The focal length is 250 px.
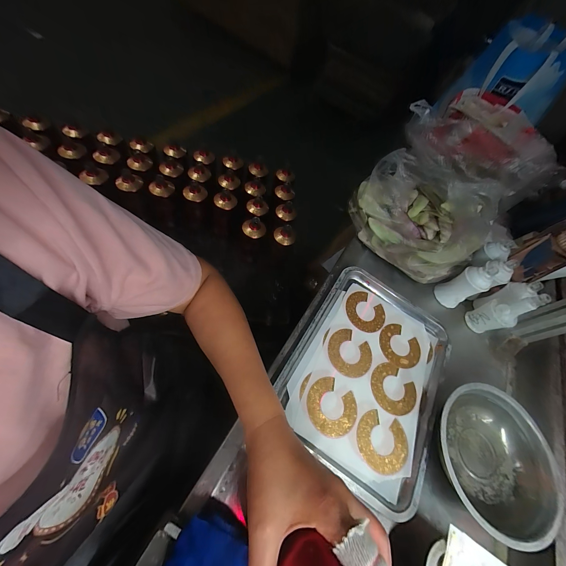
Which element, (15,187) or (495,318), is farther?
(495,318)

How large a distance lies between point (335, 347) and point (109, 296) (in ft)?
1.15

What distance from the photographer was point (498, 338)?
546 millimetres

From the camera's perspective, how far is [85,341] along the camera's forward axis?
0.20 meters

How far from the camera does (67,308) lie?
181 millimetres

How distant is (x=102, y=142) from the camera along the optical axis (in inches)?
34.27

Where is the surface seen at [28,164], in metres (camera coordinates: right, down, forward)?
(-0.154, -0.072, 0.153)

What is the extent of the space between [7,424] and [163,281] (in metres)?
0.14

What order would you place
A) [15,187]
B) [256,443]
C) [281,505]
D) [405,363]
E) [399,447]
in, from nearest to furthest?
[15,187]
[281,505]
[256,443]
[399,447]
[405,363]

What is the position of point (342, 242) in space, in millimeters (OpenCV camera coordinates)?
(200, -136, 847)

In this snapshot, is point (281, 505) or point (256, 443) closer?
point (281, 505)

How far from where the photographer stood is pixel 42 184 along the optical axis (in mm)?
156

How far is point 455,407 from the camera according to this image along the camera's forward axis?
0.43 meters

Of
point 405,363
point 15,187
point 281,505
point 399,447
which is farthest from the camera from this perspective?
point 405,363

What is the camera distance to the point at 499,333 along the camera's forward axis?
0.55 m

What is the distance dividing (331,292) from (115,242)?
1.191ft

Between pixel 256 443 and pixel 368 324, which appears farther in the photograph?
pixel 368 324

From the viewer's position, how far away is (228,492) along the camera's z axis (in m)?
0.32

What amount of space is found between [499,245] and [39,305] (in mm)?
764

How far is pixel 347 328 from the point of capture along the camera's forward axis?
0.47 m

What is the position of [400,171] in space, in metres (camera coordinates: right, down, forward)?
(0.260, -0.247, 0.557)

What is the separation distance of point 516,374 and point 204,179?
3.362 feet

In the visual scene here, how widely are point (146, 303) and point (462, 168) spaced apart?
71.8cm
